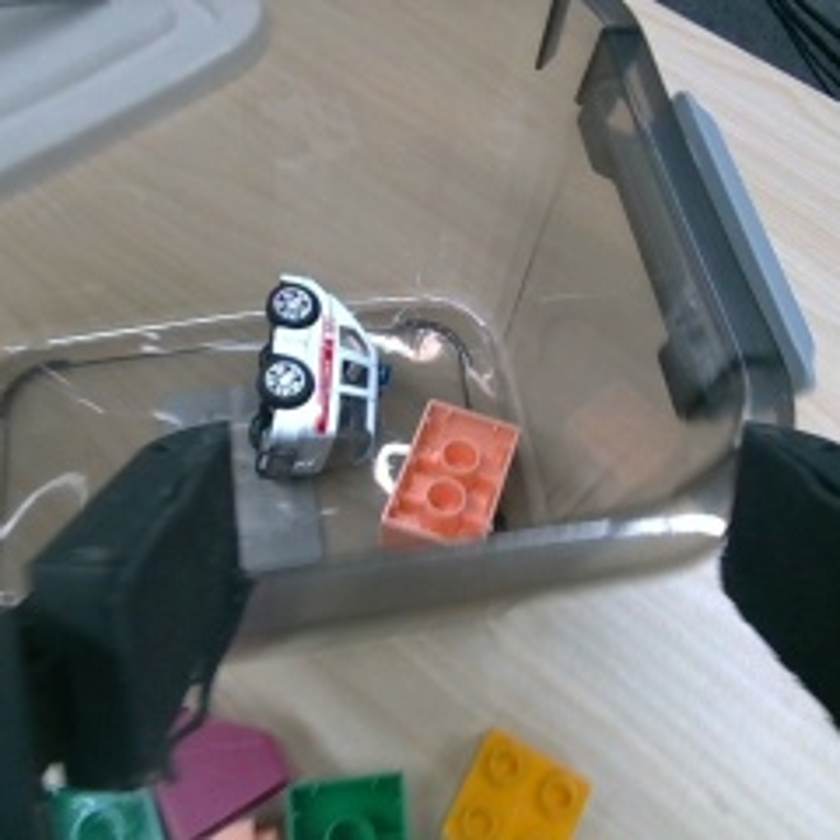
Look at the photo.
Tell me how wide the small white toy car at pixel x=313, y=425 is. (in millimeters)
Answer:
Around 38 mm across.
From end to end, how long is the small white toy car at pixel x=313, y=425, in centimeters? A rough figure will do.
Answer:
Estimated 6 cm.
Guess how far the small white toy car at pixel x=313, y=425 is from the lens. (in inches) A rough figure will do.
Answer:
Around 9 in.
